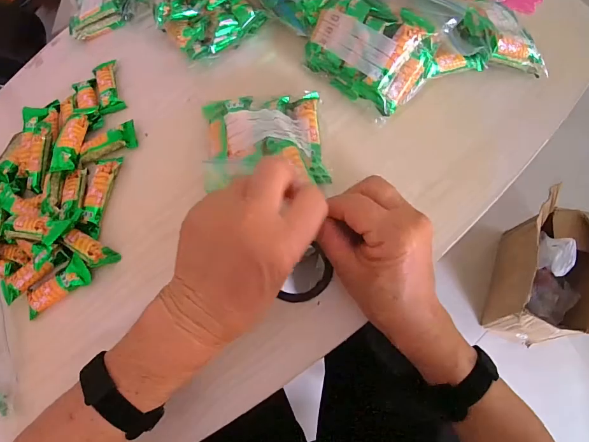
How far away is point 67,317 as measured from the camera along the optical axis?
32.6 cm

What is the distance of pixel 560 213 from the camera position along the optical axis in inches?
27.64

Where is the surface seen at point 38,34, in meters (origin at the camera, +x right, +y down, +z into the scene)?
(-0.619, -0.511, 0.767)

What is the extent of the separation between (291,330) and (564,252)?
64.0cm

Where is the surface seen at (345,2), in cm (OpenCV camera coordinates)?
(5.9, -20.5, 32.7)

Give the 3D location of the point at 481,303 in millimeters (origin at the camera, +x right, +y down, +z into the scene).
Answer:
(506, 198, 935)

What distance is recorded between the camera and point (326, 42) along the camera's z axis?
0.347 meters

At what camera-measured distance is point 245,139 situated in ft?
1.060

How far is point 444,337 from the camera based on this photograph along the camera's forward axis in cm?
25.4

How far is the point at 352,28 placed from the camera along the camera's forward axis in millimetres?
325

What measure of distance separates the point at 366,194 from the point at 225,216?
0.330 ft

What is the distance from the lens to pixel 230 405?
0.295m

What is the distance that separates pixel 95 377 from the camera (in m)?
0.214

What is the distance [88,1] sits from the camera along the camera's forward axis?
436 millimetres

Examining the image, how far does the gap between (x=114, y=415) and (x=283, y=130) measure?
253 millimetres
